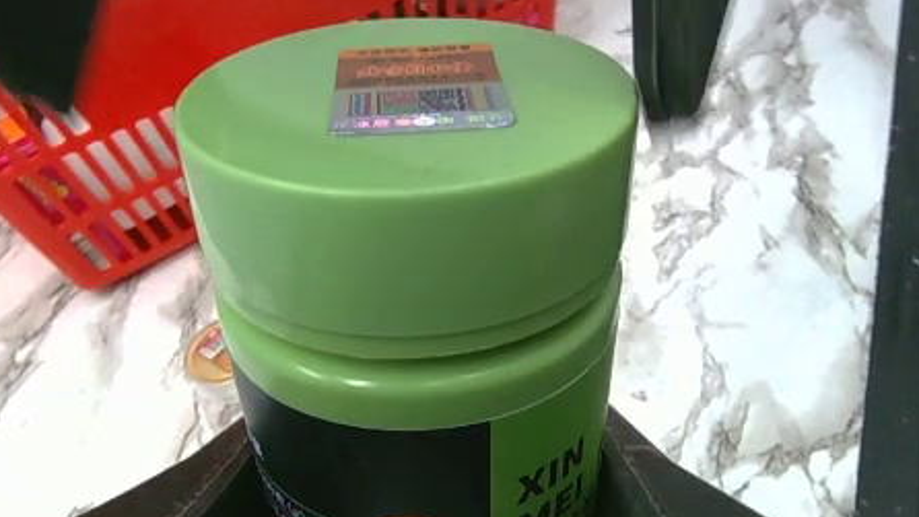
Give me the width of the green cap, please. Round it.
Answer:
About 4 centimetres
